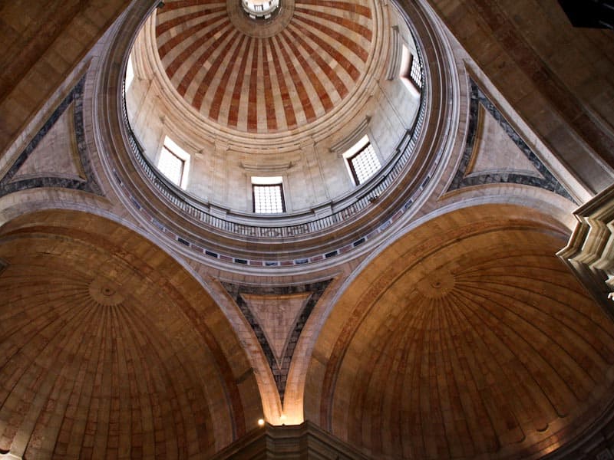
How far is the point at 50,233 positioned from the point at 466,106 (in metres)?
9.38

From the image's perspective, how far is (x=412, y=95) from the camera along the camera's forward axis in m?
16.7

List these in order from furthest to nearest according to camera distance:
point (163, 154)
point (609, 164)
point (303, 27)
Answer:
point (303, 27) > point (163, 154) > point (609, 164)

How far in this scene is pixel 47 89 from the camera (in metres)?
9.29

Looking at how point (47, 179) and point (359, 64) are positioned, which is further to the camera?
point (359, 64)

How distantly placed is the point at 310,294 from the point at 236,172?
20.4 ft

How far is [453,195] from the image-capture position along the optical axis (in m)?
12.7

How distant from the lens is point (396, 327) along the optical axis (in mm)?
14667

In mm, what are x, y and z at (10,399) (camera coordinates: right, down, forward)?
(-7000, 4011, 13235)

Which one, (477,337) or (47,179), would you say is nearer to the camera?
(47,179)

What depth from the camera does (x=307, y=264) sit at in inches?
586

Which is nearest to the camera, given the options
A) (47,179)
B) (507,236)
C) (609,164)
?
(609,164)

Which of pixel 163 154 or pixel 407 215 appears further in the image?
pixel 163 154

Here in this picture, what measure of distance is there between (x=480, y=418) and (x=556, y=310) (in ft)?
11.1

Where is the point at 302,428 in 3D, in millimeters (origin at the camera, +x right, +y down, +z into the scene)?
(-91, 4213, 11993)

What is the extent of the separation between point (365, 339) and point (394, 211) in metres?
3.30

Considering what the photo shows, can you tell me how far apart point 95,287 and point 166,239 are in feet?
6.93

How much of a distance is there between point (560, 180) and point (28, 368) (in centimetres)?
1245

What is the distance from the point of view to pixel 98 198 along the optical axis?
485 inches

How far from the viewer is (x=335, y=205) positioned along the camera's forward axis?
16942mm

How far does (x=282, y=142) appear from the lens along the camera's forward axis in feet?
65.4

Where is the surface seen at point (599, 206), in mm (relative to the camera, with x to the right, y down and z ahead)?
(4345, -349, 8528)

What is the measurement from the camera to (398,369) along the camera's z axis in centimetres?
1486
